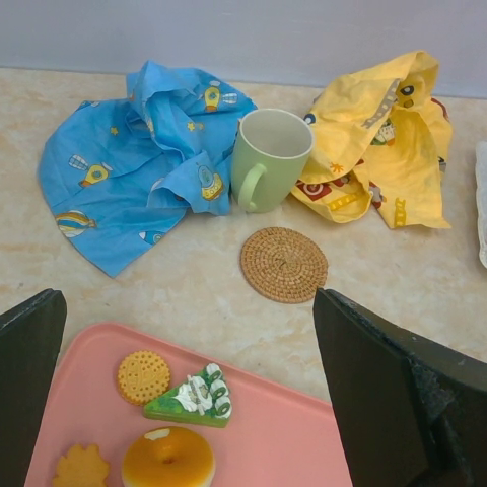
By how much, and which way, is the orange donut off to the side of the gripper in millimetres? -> 13 millimeters to the left.
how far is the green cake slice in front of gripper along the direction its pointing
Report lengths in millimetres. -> Around 47 millimeters.
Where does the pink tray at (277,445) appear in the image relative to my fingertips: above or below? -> Below.
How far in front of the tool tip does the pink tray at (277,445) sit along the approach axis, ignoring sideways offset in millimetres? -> Around 28 millimeters.
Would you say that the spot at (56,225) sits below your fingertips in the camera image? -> No.
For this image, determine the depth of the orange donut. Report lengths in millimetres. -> Around 323 millimeters.
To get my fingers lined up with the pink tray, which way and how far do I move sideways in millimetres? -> 77 millimeters to the right.
